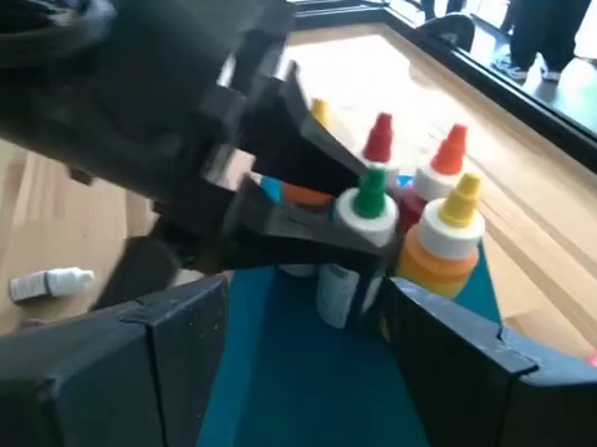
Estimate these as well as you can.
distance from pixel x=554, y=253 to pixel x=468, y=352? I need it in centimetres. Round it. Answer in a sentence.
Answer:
The actual distance between pixel x=554, y=253 and pixel x=468, y=352 is close to 29 centimetres.
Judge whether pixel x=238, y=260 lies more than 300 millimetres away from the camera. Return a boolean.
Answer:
False
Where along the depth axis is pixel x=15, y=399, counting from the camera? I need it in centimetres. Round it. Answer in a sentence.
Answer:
Along the camera's viewing axis, pixel x=15, y=399 is 3 centimetres out.
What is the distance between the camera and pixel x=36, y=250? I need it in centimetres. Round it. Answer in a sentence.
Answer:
Pixel x=36, y=250 appears at a camera distance of 29 centimetres.
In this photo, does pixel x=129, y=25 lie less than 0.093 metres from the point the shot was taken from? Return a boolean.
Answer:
False
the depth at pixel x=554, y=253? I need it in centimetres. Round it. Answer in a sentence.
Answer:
The estimated depth of pixel x=554, y=253 from the camera is 31 centimetres.
